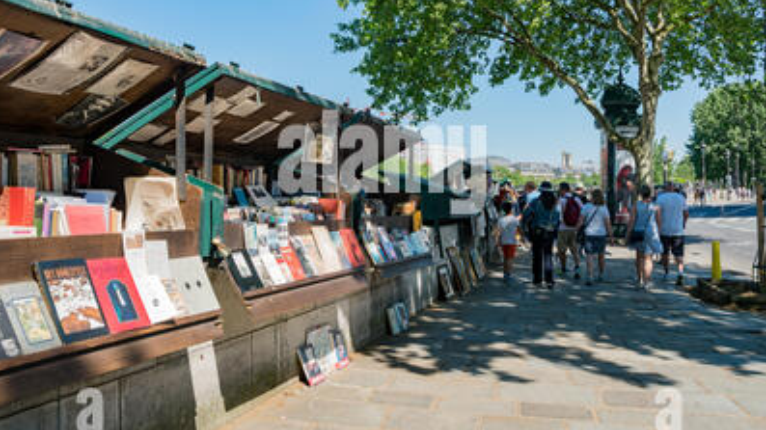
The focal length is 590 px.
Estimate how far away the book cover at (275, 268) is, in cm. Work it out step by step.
Opposite edges: (261, 246), (283, 284)
Actual span ~ 36.6 cm
Apparent span = sqrt((283 - 261)**2 + (284 - 246)**2) = 44 px
Depth = focal length * actual span / apparent span = 590 * 36.6 / 44 = 490.8 cm
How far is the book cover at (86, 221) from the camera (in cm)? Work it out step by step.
Opposite edges: (64, 217), (109, 217)
Actual span ~ 28.9 cm
Apparent span = 109 - 64 = 45 px
Depth = focal length * actual span / apparent span = 590 * 28.9 / 45 = 378.9 cm
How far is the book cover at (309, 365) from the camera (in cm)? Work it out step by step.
Opposite edges: (302, 344), (316, 384)
Actual span ~ 37.3 cm
Apparent span = sqrt((316 - 302)**2 + (384 - 344)**2) = 42 px
Depth = focal length * actual span / apparent span = 590 * 37.3 / 42 = 524.0 cm
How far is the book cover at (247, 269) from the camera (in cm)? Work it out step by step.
Opposite edges: (233, 251), (253, 290)
Actual span ~ 34.2 cm
Apparent span = sqrt((253 - 233)**2 + (290 - 251)**2) = 44 px
Depth = focal length * actual span / apparent span = 590 * 34.2 / 44 = 458.6 cm
